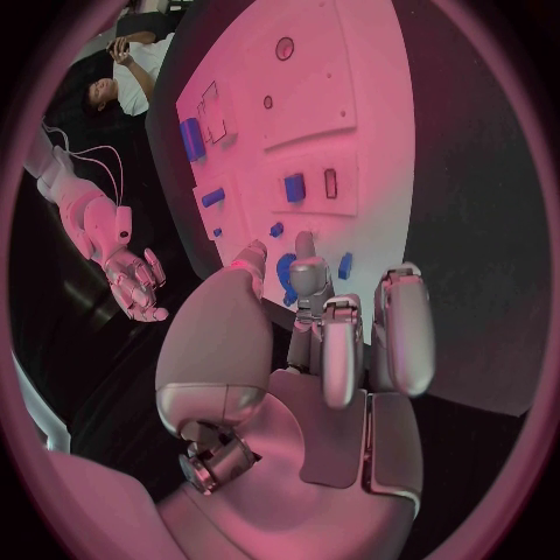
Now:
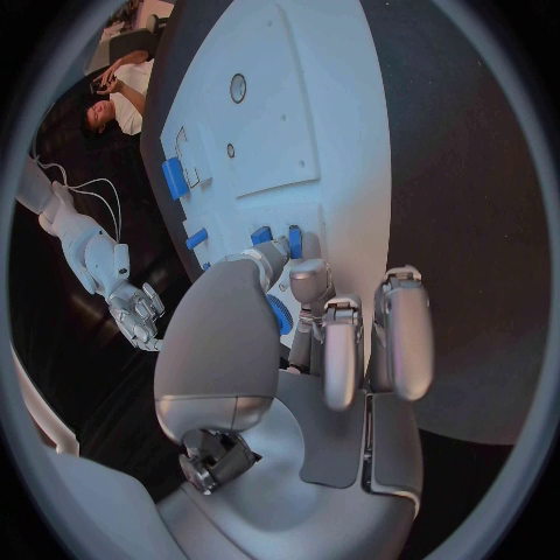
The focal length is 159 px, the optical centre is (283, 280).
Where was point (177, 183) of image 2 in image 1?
[195, 143]
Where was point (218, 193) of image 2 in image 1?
[244, 148]
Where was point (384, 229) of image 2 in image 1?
[410, 173]
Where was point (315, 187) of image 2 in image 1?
[353, 134]
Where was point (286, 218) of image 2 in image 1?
[321, 163]
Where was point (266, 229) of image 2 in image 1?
[298, 175]
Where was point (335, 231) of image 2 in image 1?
[368, 175]
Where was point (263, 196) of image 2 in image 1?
[297, 145]
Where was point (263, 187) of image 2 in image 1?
[300, 134]
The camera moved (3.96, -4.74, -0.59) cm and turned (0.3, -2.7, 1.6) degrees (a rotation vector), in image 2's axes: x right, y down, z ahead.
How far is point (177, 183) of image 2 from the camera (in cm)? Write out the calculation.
Match in image 1: (195, 143)
Lens distortion: too large to triangulate
Estimated depth ≈ 21.8 cm
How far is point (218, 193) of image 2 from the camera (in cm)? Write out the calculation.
Match in image 1: (244, 148)
Lens distortion: too large to triangulate
Estimated depth ≈ 19.6 cm
